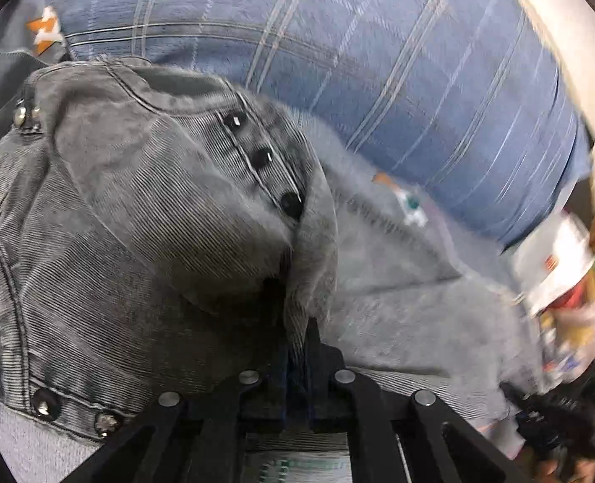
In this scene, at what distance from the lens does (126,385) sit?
93mm

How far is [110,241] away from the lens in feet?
0.42

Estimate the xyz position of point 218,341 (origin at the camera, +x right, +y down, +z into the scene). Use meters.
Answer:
(-0.042, 0.053, 0.127)

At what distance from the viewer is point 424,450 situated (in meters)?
0.05

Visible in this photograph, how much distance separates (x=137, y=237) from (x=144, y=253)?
1.1 cm

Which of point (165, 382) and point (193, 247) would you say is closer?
point (165, 382)

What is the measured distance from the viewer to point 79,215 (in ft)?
0.40

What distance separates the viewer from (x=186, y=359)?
11.4 cm

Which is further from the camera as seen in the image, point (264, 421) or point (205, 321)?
point (205, 321)

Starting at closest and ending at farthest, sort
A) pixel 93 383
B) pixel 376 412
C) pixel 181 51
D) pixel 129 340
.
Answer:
pixel 376 412 → pixel 93 383 → pixel 129 340 → pixel 181 51

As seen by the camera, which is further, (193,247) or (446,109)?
(446,109)

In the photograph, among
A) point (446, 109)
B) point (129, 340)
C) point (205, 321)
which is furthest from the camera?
point (446, 109)

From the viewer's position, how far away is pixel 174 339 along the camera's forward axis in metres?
0.12

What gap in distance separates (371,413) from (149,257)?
0.452 ft

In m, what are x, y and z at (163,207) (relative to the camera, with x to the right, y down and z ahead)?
(-0.079, -0.021, 0.139)

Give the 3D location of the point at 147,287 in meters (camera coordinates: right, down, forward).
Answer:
(-0.084, 0.025, 0.127)

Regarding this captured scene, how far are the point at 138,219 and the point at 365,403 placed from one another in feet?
0.49

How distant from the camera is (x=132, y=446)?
0.04 meters

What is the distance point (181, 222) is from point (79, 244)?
6.8cm

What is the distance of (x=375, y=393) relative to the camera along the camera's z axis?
0.223ft

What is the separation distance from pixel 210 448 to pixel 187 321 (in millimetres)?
90

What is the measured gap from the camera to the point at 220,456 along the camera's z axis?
45 mm

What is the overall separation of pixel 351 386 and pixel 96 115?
0.794 feet
